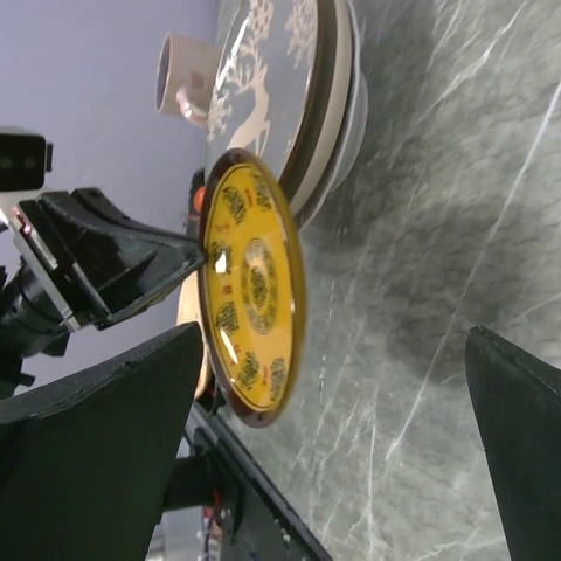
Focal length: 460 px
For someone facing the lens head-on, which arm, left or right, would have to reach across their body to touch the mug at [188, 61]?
left

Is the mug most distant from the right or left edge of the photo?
right

